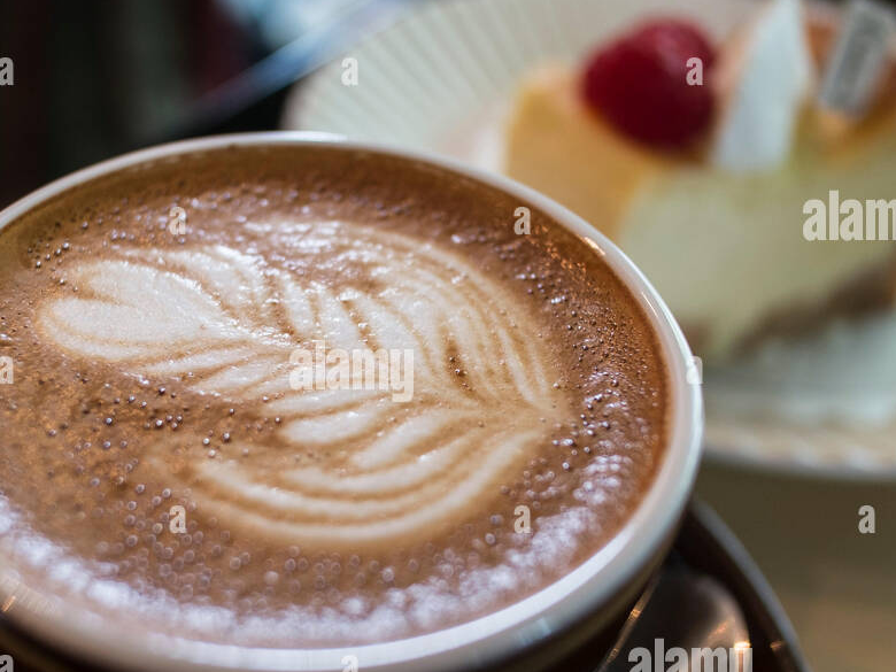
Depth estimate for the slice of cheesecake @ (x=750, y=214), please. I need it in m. 0.346 m
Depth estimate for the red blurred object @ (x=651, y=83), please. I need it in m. 0.328 m
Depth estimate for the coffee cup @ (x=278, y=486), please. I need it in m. 0.184 m
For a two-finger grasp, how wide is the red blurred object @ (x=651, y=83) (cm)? 2.8 cm
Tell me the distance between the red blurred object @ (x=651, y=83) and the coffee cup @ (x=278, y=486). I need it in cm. 18.1 cm
